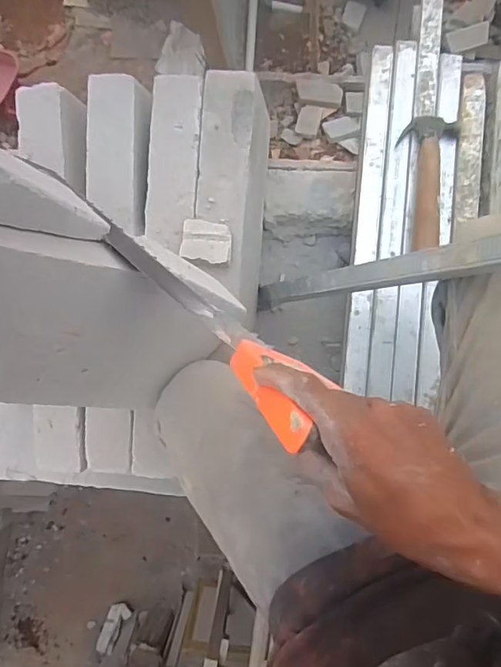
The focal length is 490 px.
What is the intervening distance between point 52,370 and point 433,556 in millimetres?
384

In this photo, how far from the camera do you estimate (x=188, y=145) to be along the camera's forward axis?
0.73 m

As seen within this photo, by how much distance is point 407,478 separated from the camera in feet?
0.88

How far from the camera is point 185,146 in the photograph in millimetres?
729

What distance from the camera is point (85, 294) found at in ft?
1.47

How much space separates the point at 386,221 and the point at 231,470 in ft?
1.63

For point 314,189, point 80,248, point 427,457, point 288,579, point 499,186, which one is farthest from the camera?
point 314,189

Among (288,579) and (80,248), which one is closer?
(80,248)

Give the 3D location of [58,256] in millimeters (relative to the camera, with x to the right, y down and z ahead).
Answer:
(-154, -62, 397)

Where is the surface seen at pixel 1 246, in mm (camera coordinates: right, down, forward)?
(-179, -63, 356)

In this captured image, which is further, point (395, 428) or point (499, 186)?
point (499, 186)

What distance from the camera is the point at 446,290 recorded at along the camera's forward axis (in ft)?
1.80

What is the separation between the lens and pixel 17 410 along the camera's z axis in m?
0.98

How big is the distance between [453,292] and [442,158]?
1.242ft

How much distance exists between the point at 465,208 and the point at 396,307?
19.5 centimetres

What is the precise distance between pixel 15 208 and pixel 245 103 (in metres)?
0.45

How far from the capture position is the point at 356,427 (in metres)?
0.28

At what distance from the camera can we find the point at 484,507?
0.27m

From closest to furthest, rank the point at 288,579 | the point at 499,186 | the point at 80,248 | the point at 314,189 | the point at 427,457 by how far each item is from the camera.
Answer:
the point at 427,457
the point at 80,248
the point at 288,579
the point at 499,186
the point at 314,189

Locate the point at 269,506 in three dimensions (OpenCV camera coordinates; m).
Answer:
(0.019, 0.178, 0.508)

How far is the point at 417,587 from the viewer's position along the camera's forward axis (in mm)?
426

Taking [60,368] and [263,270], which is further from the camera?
[263,270]

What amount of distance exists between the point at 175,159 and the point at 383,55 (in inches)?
16.41
